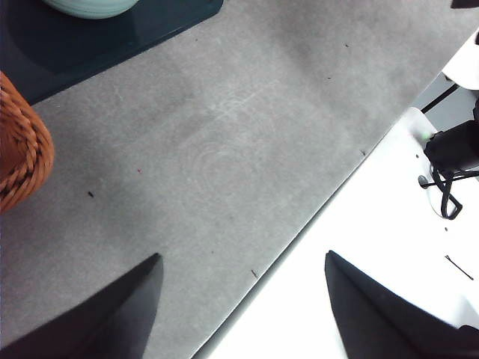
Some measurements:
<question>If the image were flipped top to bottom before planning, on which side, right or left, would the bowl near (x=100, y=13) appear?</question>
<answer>Left.</answer>
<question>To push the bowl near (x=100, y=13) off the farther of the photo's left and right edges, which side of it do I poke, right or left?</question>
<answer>Left.</answer>
